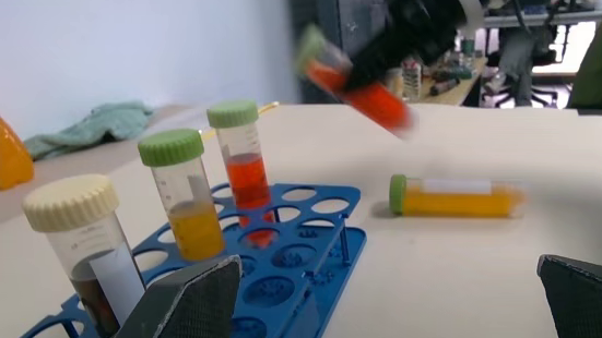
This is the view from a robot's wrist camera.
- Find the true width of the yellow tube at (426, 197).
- Looks like 3.1 centimetres.
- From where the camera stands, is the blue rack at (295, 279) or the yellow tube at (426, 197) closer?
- The blue rack sits closer.
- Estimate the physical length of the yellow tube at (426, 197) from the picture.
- It's about 11.4 centimetres long.
